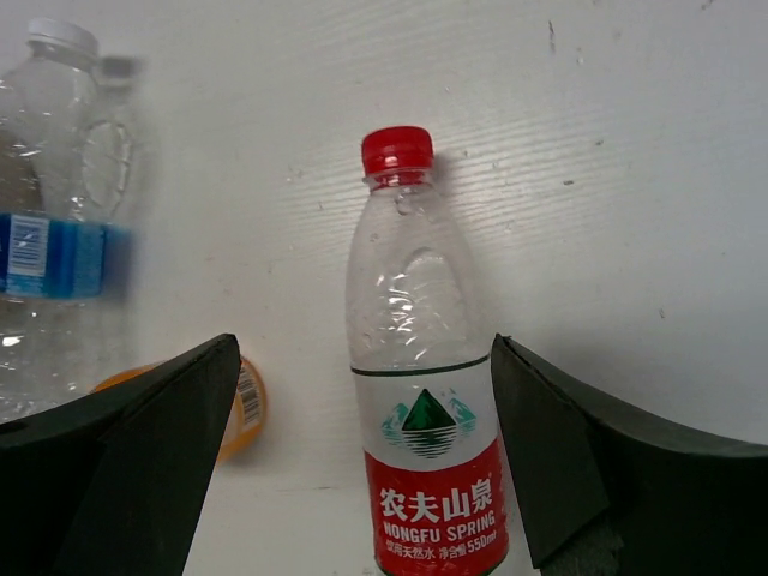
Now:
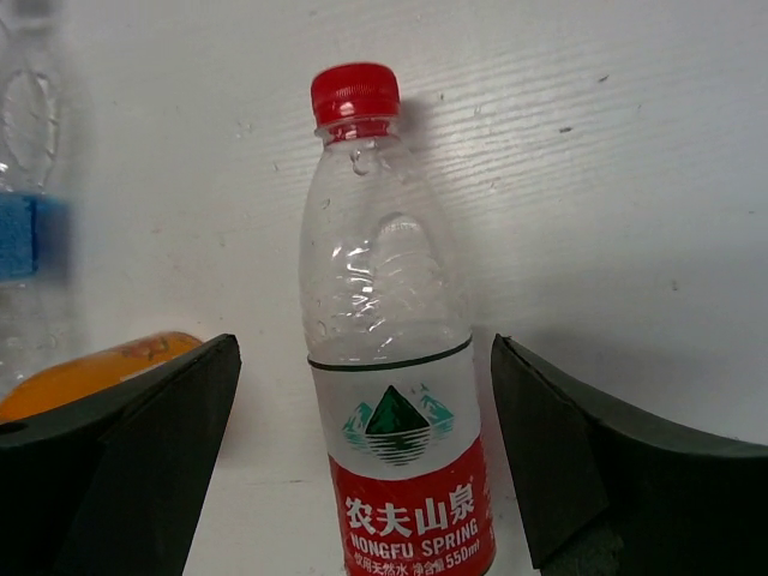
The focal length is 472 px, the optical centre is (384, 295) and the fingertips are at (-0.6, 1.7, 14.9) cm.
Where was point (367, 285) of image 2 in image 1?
[407, 303]
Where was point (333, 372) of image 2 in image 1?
[374, 377]
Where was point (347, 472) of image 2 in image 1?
[383, 465]
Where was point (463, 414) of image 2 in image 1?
[484, 417]
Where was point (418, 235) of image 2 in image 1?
[443, 267]
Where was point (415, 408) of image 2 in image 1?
[445, 409]
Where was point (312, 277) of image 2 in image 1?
[360, 298]
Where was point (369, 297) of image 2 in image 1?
[409, 314]
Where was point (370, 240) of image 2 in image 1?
[407, 268]
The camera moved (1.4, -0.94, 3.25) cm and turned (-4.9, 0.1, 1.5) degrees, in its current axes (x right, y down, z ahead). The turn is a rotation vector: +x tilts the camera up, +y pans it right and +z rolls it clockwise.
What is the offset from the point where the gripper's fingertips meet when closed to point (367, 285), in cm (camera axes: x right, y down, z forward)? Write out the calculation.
In image 1: (407, 303)
Lens distortion: small
Without the rotation = (407, 303) rotated by (4.9, -0.1, -1.5) degrees = (406, 262)
Parallax in x = 406 - 367 = 39 px
Pixels from centre = 406 - 384 = 22 px
Depth = (focal length * move right - pixels from centre * move ahead) / parallax = (472 * 1.4 - 22 * 3.25) / 39 = (660.8 - 71.5) / 39 = 589.3 / 39 = 15.1 cm
Right of the camera = (x - centre x) * depth / focal length = (367 - 384) * 15.1 / 472 = -0.5 cm
Down from the camera = (y - centre y) * depth / focal length = (285 - 295) * 15.1 / 472 = -0.3 cm
From the fingertips = (right, down, depth) - fingertips = (-0.5, -0.3, 15.1) - (-0.6, 1.7, 14.9) = (0.1, -2.0, 0.2) cm
Would closing now pinch that exact spot? no
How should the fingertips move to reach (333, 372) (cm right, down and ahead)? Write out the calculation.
In image 1: (374, 377)
Lens distortion: small
Without the rotation = (374, 377) rotated by (4.9, -0.1, -1.5) degrees = (375, 336)
Parallax in x = 375 - 333 = 42 px
Pixels from centre = 375 - 384 = -9 px
Depth = (focal length * move right - pixels from centre * move ahead) / parallax = (472 * 1.4 - (-9) * 3.25) / 42 = (660.8 - (-29.25)) / 42 = 690.05 / 42 = 16.4 cm
Right of the camera = (x - centre x) * depth / focal length = (333 - 384) * 16.4 / 472 = -1.8 cm
Down from the camera = (y - centre y) * depth / focal length = (372 - 295) * 16.4 / 472 = 2.7 cm
From the fingertips = (right, down, depth) - fingertips = (-1.8, 2.7, 16.4) - (-0.6, 1.7, 14.9) = (-1.2, 1.0, 1.5) cm
Would closing now pinch that exact spot? maybe
